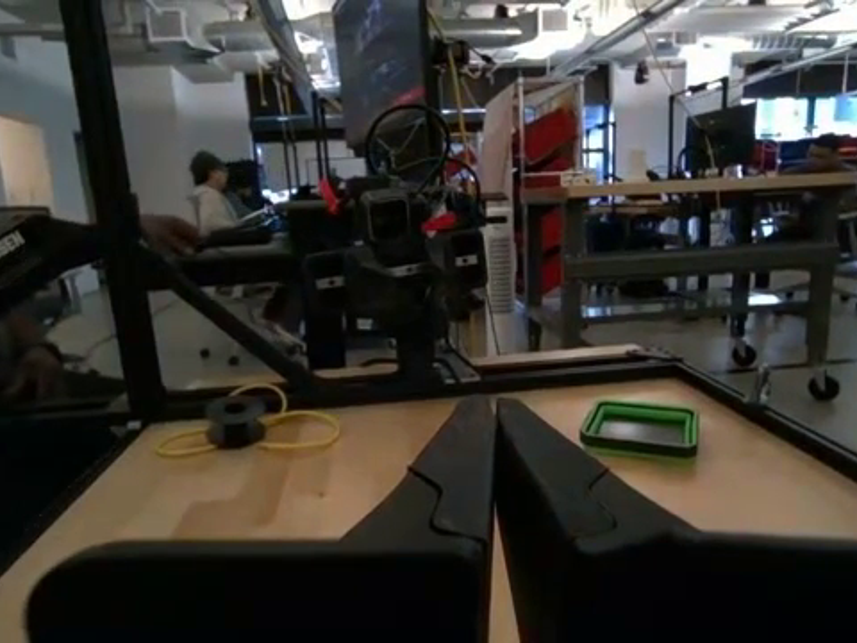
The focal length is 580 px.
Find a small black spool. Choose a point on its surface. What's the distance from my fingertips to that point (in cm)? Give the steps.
Where the fingertips would meet: pixel (485, 422), depth ≈ 10.9 cm
Small black spool: pixel (236, 429), depth ≈ 65.5 cm
Forward = object depth − fingertip depth = 65.5 − 10.9 = 54.6 cm
Right of the fingertips ≈ -23.0 cm
Down from the fingertips ≈ 10.1 cm
Straight-line distance = √(forward² + right² + down²) = √(54.6² + (-23.0)² + 10.1²) = 60.1 cm
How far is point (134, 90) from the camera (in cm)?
501.5
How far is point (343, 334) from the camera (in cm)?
114.1
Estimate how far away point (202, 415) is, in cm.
76.0
